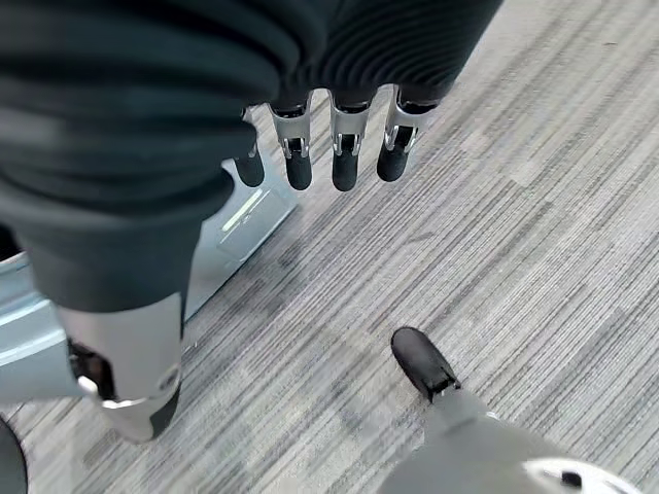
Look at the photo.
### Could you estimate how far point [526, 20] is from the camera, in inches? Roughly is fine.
Somewhere near 26 inches.

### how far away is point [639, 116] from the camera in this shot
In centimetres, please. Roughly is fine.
57 centimetres.

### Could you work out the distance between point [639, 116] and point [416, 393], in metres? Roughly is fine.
Just about 0.64 metres.

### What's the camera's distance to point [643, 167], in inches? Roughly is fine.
Roughly 22 inches from the viewpoint.

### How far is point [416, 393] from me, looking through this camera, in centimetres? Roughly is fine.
Its depth is about 54 centimetres.

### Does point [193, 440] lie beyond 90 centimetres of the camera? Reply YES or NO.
NO

